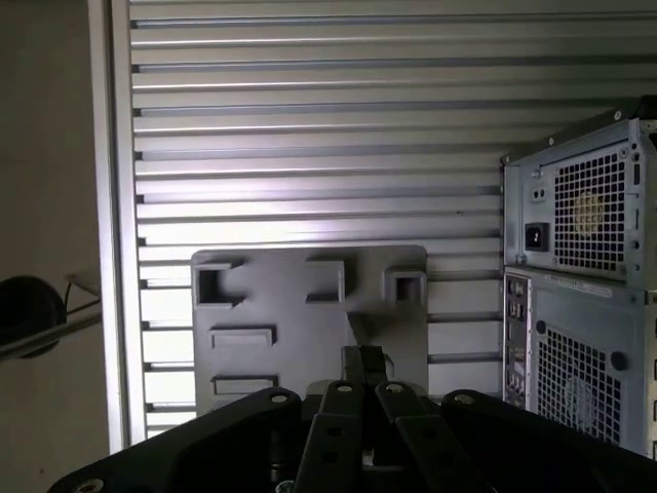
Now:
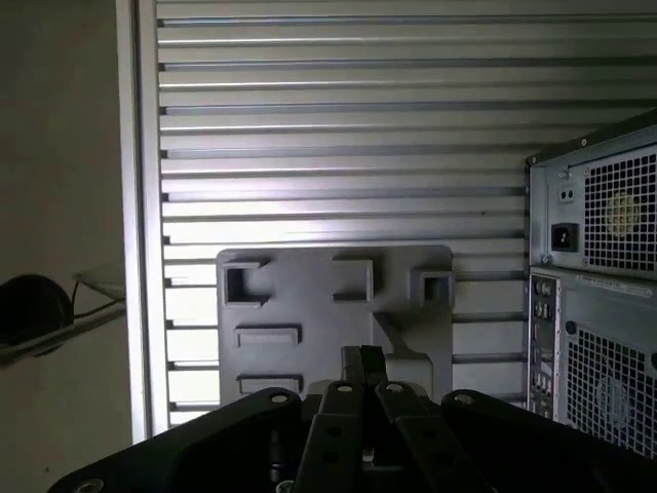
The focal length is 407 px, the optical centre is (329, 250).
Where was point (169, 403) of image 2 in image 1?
[146, 404]
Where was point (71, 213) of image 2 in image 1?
[63, 214]
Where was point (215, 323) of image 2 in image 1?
[190, 324]
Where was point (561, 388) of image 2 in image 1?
[532, 388]
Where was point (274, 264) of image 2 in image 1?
[248, 265]
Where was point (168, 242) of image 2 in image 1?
[144, 244]
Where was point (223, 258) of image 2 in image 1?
[198, 259]
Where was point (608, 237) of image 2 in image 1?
[575, 237]
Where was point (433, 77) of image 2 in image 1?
[407, 77]
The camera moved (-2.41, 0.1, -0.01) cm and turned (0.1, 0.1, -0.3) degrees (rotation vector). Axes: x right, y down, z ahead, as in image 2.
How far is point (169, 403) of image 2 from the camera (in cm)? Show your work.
Same point in image 1: (146, 404)
Lens distortion: small
Corrected for the turn = (146, 404) rotated by (-0.1, -0.1, 0.3) degrees = (144, 404)
Disparity in x = 144 - 169 = -25 px
Pixels from centre = 144 - 329 = -185 px
Depth = (focal length · move right - pixels from centre · move ahead) / disparity = (407 · (-2.41) - (-185) · (-0.01)) / (-25) = (-980.87 - 1.85) / (-25) = -982.72 / (-25) = 39.3 cm
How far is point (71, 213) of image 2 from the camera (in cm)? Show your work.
Same point in image 1: (63, 214)
Lens distortion: small
Corrected for the turn = (63, 214) rotated by (-0.1, -0.1, 0.3) degrees = (62, 213)
Disparity in x = 62 - 71 = -9 px, too small to triangulate
Estimated depth ≈ 114.7 cm
